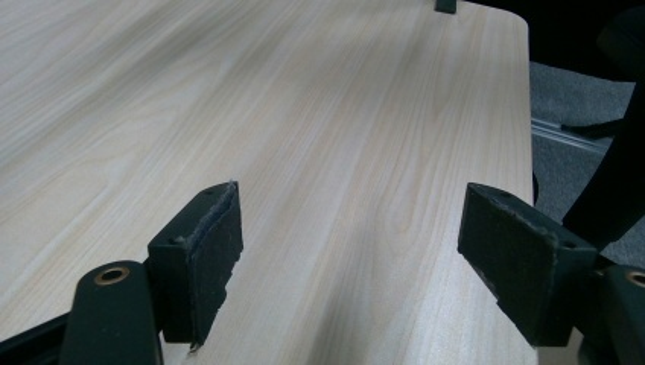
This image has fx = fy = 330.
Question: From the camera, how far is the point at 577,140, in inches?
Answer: 45.9 in

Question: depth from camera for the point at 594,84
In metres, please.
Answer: 1.391 m

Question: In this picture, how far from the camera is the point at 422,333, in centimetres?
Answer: 14.6 cm

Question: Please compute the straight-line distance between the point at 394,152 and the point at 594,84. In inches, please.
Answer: 65.6 in

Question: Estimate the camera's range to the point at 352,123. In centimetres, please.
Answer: 22.3 cm

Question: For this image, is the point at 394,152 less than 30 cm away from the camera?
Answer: yes

